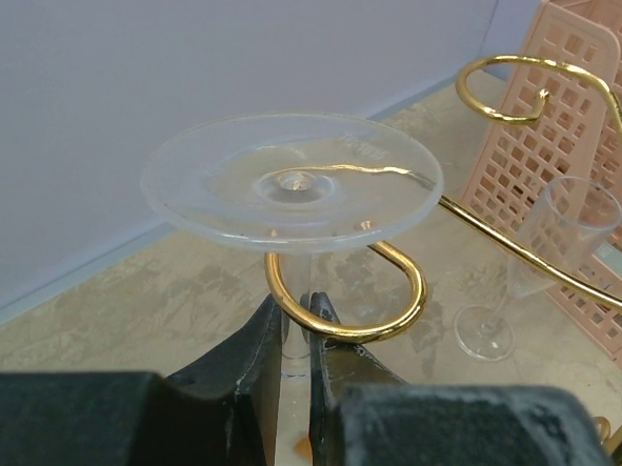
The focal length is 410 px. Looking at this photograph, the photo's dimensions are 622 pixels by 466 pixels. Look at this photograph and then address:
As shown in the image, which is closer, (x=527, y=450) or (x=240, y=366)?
(x=527, y=450)

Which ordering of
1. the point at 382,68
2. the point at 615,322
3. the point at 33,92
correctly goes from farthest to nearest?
the point at 382,68 > the point at 615,322 > the point at 33,92

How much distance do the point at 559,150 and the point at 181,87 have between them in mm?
404

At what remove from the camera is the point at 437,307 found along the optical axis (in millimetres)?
468

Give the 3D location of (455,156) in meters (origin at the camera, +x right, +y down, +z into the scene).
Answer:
(0.229, -0.122, 0.642)

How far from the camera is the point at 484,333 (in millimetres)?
447

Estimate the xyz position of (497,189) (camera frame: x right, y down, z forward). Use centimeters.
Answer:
(22.6, -5.2, 48.9)

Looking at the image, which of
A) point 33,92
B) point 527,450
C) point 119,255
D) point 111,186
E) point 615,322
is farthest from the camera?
point 119,255

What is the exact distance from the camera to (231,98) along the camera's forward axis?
0.510 meters

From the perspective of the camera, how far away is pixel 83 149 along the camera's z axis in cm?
43.0

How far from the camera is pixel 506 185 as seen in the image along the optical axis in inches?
18.83

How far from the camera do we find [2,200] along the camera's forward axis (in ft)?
1.334

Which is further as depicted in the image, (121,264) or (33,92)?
(121,264)

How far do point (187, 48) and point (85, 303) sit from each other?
0.992 feet

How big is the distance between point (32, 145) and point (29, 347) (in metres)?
0.208

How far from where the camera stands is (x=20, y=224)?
43.3cm

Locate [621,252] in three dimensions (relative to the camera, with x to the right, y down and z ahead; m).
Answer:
(0.351, 0.023, 0.449)

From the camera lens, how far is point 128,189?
49.4 cm

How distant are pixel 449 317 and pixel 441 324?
0.049 ft

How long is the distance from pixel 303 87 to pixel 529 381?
1.512 ft

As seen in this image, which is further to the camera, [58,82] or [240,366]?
[58,82]

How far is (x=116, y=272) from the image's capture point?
1.610 feet

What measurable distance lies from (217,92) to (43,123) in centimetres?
18.6
